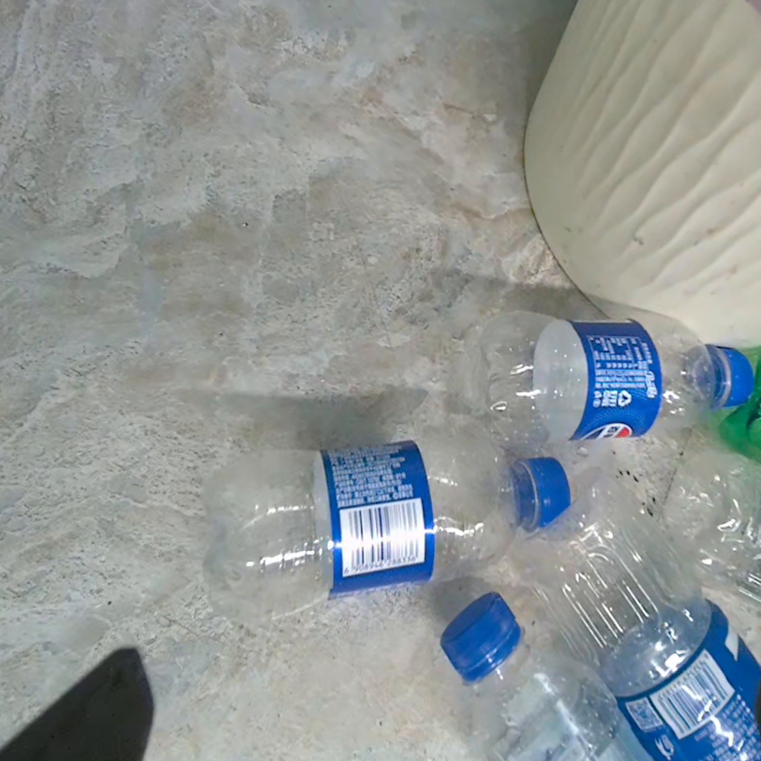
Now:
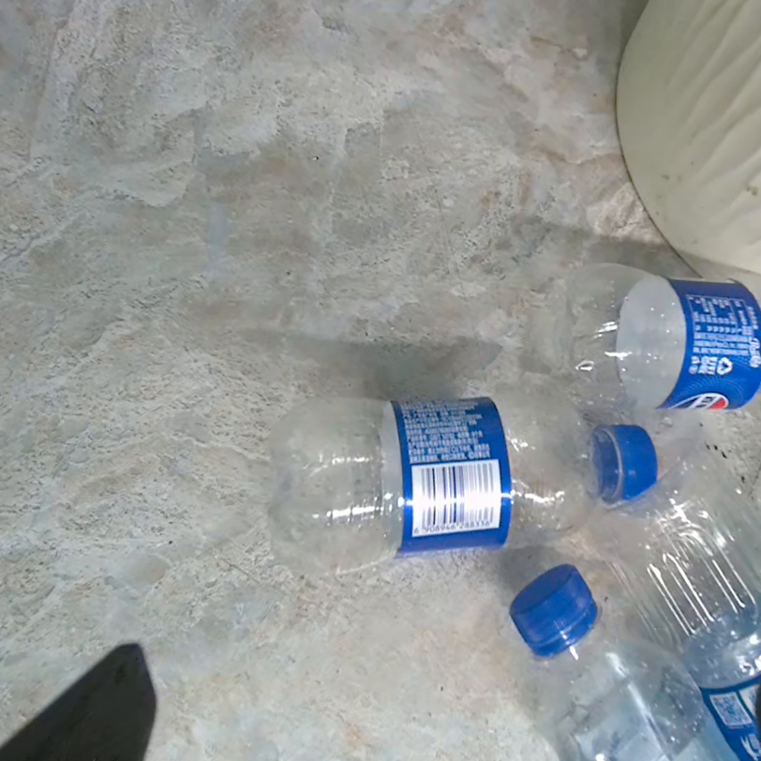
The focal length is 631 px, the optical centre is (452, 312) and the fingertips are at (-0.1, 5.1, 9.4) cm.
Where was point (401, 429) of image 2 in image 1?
[329, 476]
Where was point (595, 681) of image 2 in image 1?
[526, 702]
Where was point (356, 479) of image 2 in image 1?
[290, 527]
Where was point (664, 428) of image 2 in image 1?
[579, 458]
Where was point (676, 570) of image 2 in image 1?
[588, 588]
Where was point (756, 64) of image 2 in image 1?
[629, 134]
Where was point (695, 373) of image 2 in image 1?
[599, 406]
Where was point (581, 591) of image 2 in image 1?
[504, 616]
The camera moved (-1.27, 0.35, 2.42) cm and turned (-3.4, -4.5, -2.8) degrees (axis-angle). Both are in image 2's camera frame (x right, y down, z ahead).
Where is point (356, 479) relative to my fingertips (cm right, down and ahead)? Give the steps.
Match in image 1: (290, 527)
Lens distortion: small
Without the rotation = (290, 527) rotated by (3.4, 4.5, 2.8) degrees = (335, 476)
Shift in x = 335 − 356 = -21 px
Pixels from centre = 335 − 452 = -117 px
Depth = (focal length × move right − pixels from centre × move ahead) ÷ shift = (631 × (-1.27) − (-117) × 2.42) ÷ (-21) = (-801.37 − (-283.14)) ÷ (-21) = -518.23 ÷ (-21) = 24.7 cm
Right of the camera ≈ -3.8 cm
Down from the camera ≈ 6.1 cm
Offset = (right, down, depth) − fingertips = (-3.8, 6.1, 24.7) − (-0.1, 5.1, 9.4) = (-3.7, 1.0, 15.3) cm
Would the fingertips close on that exact spot? no
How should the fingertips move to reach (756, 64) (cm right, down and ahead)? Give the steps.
Match in image 1: (629, 134)
Lens distortion: small
Without the rotation = (629, 134) rotated by (3.4, 4.5, 2.8) degrees = (698, 98)
Shift in x = 698 − 756 = -58 px
Pixels from centre = 698 − 452 = 246 px
Depth = (focal length × move right − pixels from centre × move ahead) ÷ shift = (631 × (-1.27) − 246 × 2.42) ÷ (-58) = (-801.37 − 595.32) ÷ (-58) = -1396.69 ÷ (-58) = 24.1 cm
Right of the camera ≈ 11.6 cm
Down from the camera ≈ -8.9 cm
Offset = (right, down, depth) − fingertips = (11.6, -8.9, 24.1) − (-0.1, 5.1, 9.4) = (11.7, -14.0, 14.7) cm
Would the fingertips close on that exact spot? no
